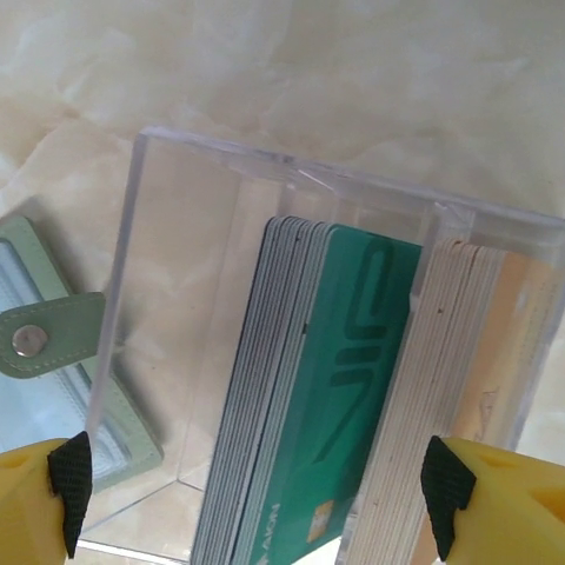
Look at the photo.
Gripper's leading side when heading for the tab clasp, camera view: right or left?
left
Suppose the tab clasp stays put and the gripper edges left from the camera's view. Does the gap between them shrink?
yes
